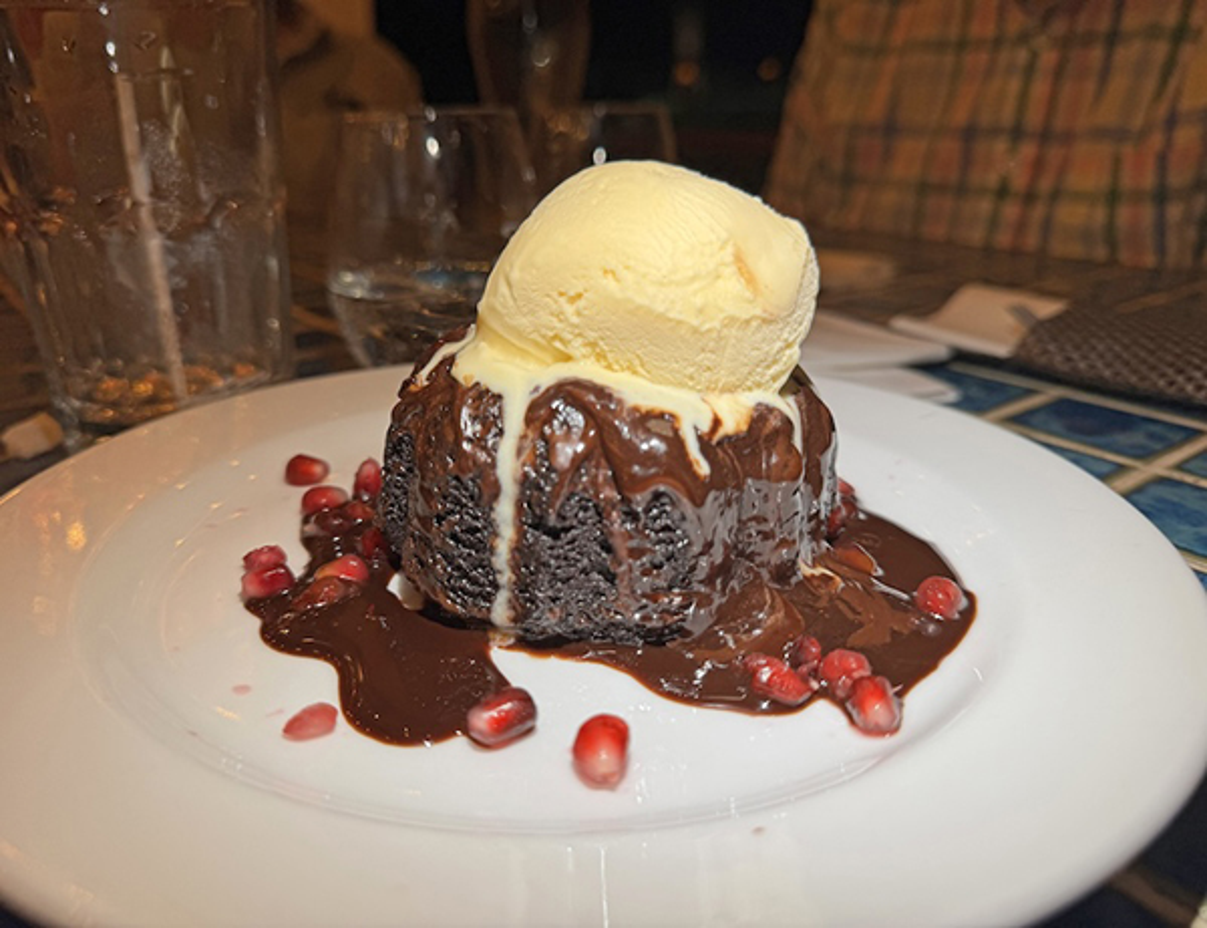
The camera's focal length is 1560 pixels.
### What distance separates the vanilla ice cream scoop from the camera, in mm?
286 millimeters

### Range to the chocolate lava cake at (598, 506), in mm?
284 millimeters

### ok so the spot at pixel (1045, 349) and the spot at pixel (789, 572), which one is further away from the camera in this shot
the spot at pixel (1045, 349)

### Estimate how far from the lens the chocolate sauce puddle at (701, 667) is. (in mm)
283 millimeters

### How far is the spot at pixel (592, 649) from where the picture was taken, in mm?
291 millimeters

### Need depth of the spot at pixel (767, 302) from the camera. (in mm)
297 millimeters

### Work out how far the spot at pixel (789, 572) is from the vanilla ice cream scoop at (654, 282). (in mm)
63 millimeters

